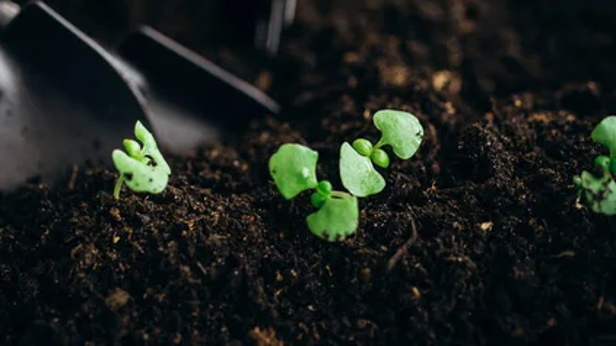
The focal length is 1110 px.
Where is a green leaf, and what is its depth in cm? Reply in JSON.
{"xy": [142, 164], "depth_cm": 22.8}
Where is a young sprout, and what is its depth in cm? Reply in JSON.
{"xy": [323, 197], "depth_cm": 23.3}
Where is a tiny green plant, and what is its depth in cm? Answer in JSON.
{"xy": [609, 165], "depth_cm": 23.2}
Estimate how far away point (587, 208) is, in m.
0.235
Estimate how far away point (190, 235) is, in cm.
23.3
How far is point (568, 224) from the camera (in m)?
0.234
